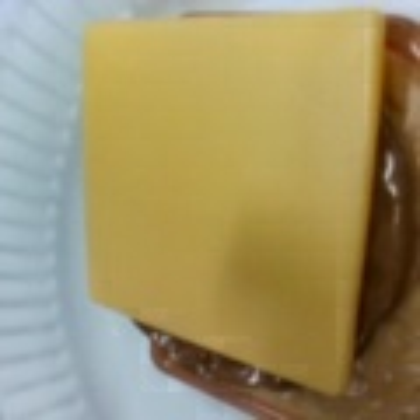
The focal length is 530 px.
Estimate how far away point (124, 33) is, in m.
0.10
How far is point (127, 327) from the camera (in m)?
0.15
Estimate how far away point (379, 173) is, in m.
0.09
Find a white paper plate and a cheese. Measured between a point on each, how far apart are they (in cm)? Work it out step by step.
White paper plate: pixel (64, 355), depth: about 16.1 cm
Cheese: pixel (229, 162), depth: about 9.4 cm
Gap in the image plane: about 7.0 cm
Depth gap = 16.1 - 9.4 = 6.7 cm
Distance = sqrt(gap in the image plane^2 + depth gap^2) = sqrt(7.0^2 + 6.7^2) = 9.7 cm
